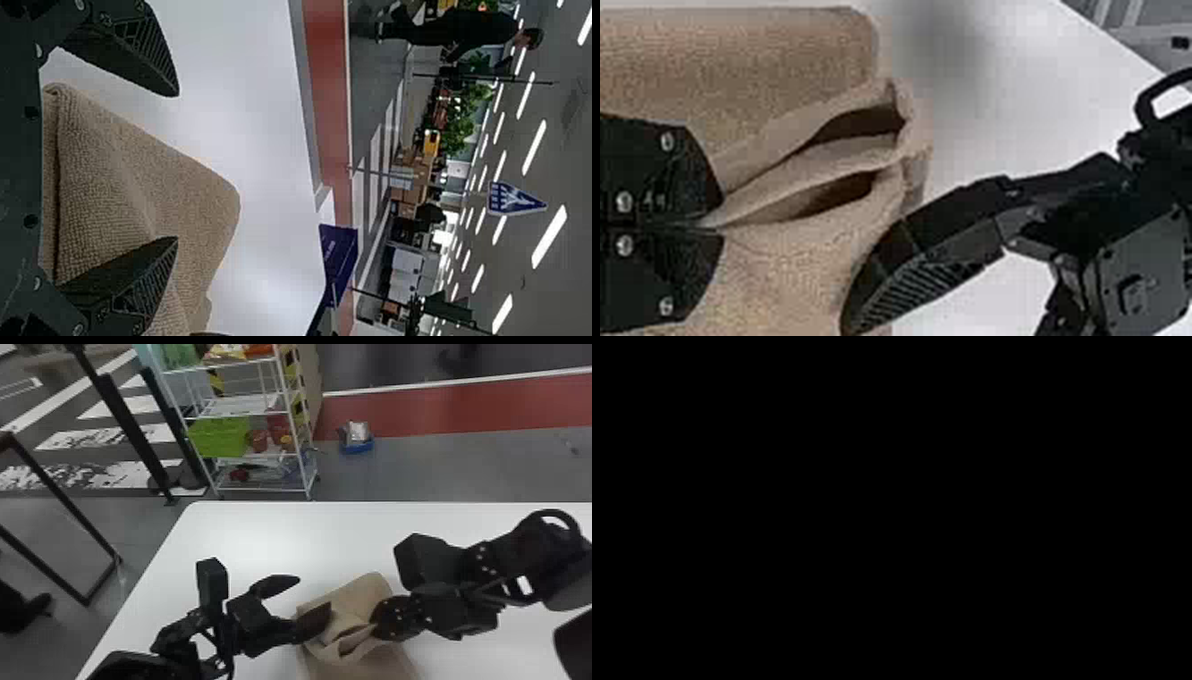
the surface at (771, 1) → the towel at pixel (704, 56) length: 6 centimeters
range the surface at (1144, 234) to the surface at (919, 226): 10 centimeters
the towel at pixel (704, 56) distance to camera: 27 centimeters
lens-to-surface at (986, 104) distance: 40 centimeters
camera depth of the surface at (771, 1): 31 centimeters
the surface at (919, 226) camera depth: 23 centimeters
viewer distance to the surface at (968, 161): 39 centimeters
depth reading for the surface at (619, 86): 25 centimeters
